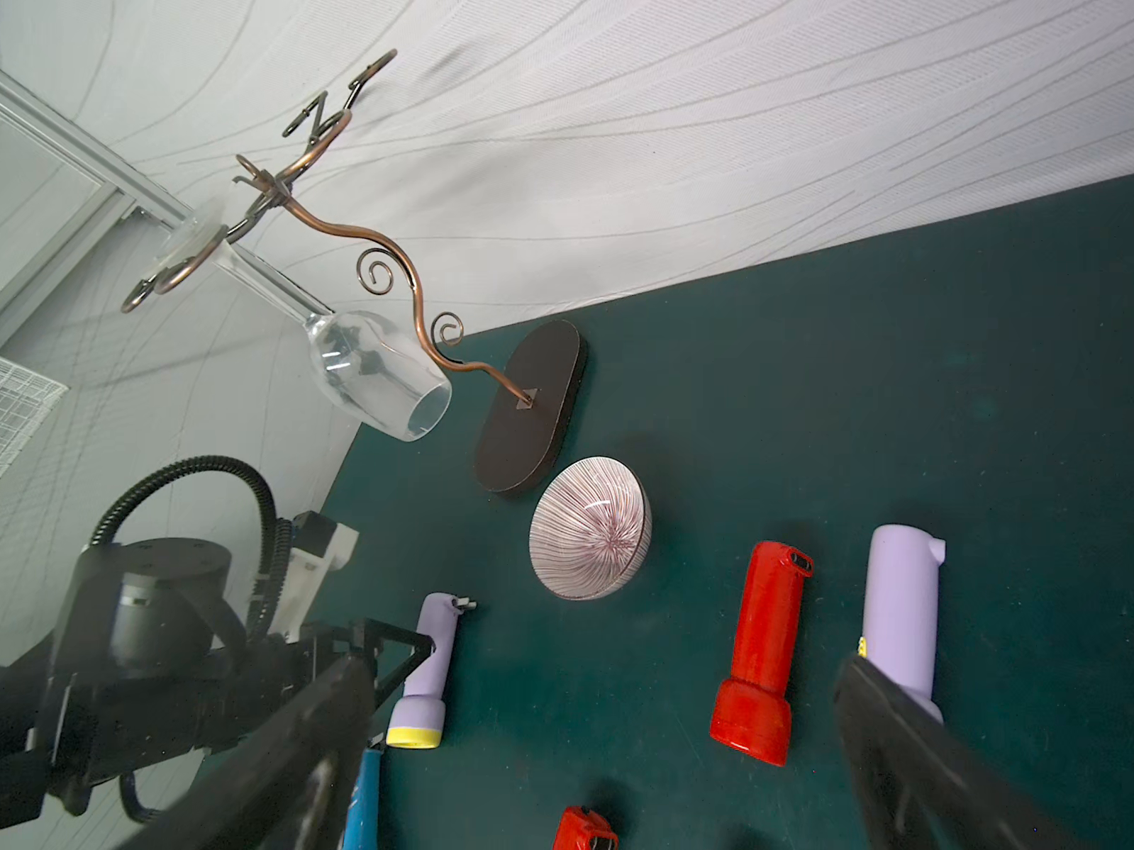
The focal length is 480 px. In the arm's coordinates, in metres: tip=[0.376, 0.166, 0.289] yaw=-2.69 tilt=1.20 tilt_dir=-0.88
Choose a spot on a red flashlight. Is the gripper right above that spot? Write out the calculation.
Red flashlight: pixel (750, 722)
Going straight down, the gripper lands at: (837, 777)
Offset right in the image ≈ -0.036 m
Offset up in the image ≈ 0.024 m
Image right, in the arm's axes = (cos(yaw), sin(yaw)) = (cos(-2.69), sin(-2.69)) = (-0.900, -0.436)
Image up, in the arm's axes = (-sin(yaw), cos(yaw)) = (0.436, -0.900)
Move = offset right × image right + offset up × image up = -0.036 × (-0.900, -0.436) + 0.024 × (0.436, -0.900) = (0.043, -0.006) m
New position = tip + move = (0.376, 0.166) + (0.043, -0.006) = (0.419, 0.160) m
Distance to move = √(0.043² + (-0.006)²) = 0.043 m
Lined up (within 0.02 m)? 0.043 ≥ 0.02, so no
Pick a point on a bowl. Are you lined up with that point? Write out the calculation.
Bowl: pixel (594, 521)
Going straight down, the gripper lands at: (837, 777)
Offset right in the image ≈ -0.153 m
Offset up in the image ≈ 0.182 m
Image right, in the arm's axes = (cos(yaw), sin(yaw)) = (cos(-2.69), sin(-2.69)) = (-0.900, -0.436)
Image up, in the arm's axes = (-sin(yaw), cos(yaw)) = (0.436, -0.900)
Move = offset right × image right + offset up × image up = -0.153 × (-0.900, -0.436) + 0.182 × (0.436, -0.900) = (0.217, -0.097) m
New position = tip + move = (0.376, 0.166) + (0.217, -0.097) = (0.593, 0.069) m
Distance to move = √(0.217² + (-0.097)²) = 0.238 m
Lined up (within 0.02 m)? 0.238 ≥ 0.02, so no
